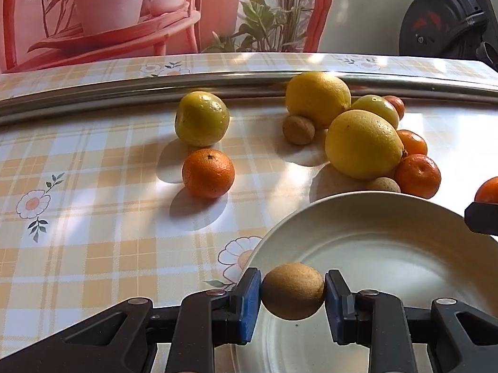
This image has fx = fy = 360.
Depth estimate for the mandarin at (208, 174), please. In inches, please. 9.3in
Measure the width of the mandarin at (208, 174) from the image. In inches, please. 1.5in
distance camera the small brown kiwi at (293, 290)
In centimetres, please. 13.5cm
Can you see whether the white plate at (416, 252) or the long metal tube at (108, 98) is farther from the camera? the long metal tube
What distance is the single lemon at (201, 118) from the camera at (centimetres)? 26.8cm
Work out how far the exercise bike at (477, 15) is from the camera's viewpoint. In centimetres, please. 97.3cm
